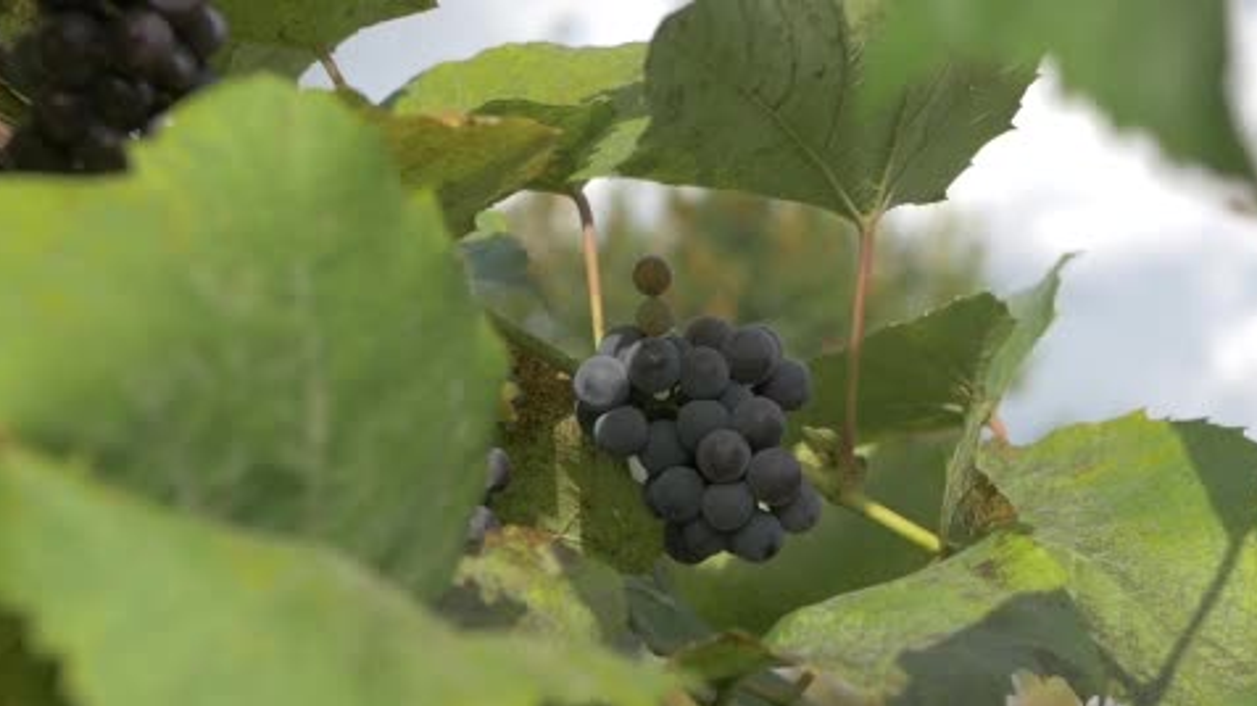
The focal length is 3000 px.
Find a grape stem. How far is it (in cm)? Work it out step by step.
Position in the image: (857, 343)
Edges: (849, 480), (870, 217)
Size in the image = sqrt((870 - 849)^2 + (480 - 217)^2) = 264 px
Actual size ≈ 7.8 cm
Depth = focal length * actual size / size in the image = 3000 * 7.8 / 264 = 88.6 cm
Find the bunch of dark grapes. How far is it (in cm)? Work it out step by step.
Position in the image: (702, 425)
Edges: (636, 267), (776, 551)
Size in the image = sqrt((776 - 636)^2 + (551 - 267)^2) = 317 px
Actual size ≈ 9.1 cm
Depth = focal length * actual size / size in the image = 3000 * 9.1 / 317 = 86.1 cm
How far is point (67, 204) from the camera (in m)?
0.589
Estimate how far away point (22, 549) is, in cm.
55.1
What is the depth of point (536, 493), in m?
0.827
